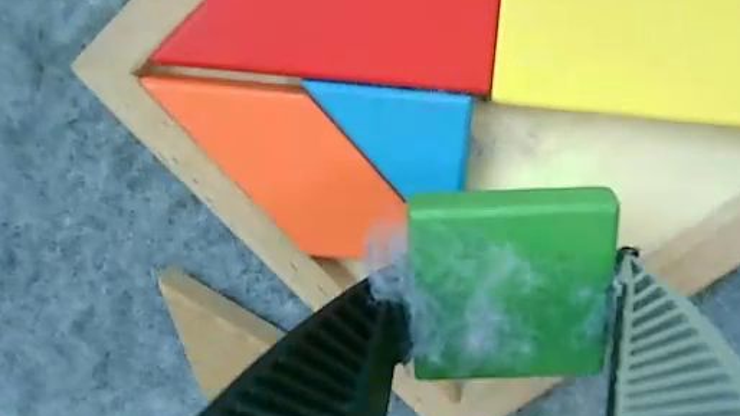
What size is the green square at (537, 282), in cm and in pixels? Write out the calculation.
Actual size ≈ 3.5 cm
Edges: (412, 285), (610, 281)
Size in the image = √((610 - 412)² + (285 - 281)²) = 198 px
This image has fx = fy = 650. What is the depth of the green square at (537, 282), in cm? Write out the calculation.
Distance = focal length × actual size / size in the image = 650 × 3.5 / 198 = 11.5 cm
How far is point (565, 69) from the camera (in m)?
0.12
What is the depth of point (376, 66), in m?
0.12
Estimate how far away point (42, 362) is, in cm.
16.5
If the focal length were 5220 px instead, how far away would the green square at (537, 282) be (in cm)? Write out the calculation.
Distance = focal length × actual size / size in the image = 5220 × 3.5 / 198 = 92.3 cm
